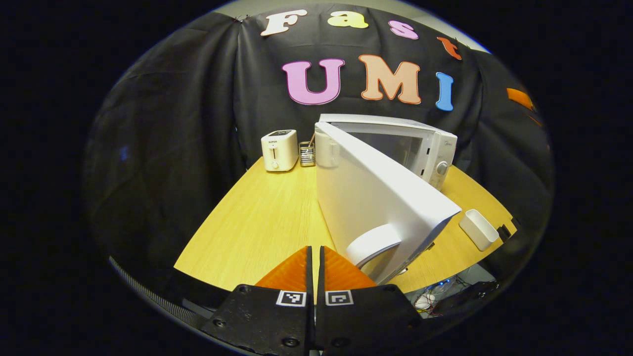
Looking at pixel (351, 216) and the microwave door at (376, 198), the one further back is pixel (351, 216).
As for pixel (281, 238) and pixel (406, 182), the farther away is pixel (281, 238).
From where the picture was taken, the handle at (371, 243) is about four inches away.
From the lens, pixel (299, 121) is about twenty-nine inches away.
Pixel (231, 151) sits twenty-nine inches from the camera.
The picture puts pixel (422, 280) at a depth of seven inches.
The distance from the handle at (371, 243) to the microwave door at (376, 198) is two inches.
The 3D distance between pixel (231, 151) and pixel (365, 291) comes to thirty-three inches.
